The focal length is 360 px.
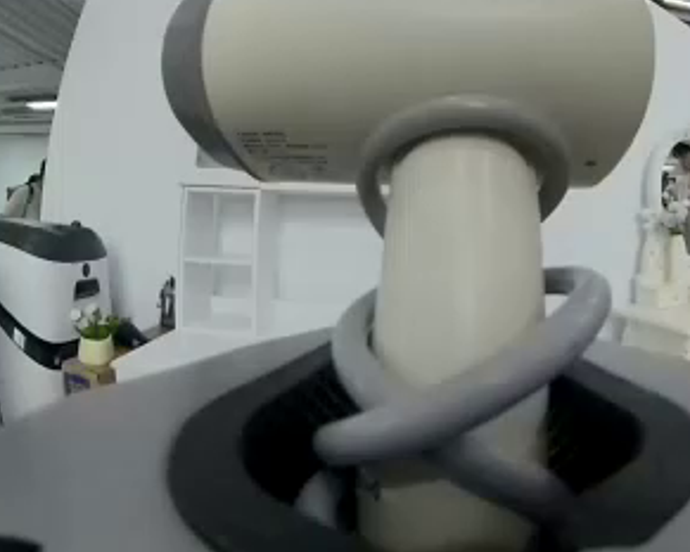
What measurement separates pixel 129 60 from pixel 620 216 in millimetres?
2556

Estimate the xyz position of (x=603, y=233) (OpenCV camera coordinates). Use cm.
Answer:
(114.5, -12.5, 135.3)

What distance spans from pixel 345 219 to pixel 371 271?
0.241 metres

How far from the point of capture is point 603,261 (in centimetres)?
137.5

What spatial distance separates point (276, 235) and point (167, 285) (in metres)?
0.541

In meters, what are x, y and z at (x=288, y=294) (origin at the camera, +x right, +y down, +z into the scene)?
(-0.237, 0.082, 1.576)

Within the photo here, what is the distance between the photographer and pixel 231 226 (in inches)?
61.93

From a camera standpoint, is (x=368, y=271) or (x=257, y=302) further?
(x=368, y=271)

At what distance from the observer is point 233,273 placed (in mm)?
1603

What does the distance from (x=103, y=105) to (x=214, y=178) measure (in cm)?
101.9

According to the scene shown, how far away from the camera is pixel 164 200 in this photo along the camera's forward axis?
160.6cm

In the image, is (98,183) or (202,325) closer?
(202,325)

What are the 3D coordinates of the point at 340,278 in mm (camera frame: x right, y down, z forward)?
(-20, 11, 1537)

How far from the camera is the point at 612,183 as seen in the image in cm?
130.8

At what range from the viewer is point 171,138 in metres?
1.560

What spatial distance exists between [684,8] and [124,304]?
633.0 centimetres

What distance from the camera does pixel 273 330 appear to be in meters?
1.370

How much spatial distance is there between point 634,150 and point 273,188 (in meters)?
1.622

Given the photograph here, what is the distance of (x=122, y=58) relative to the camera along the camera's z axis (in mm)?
1558

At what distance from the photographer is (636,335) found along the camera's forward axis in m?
1.225
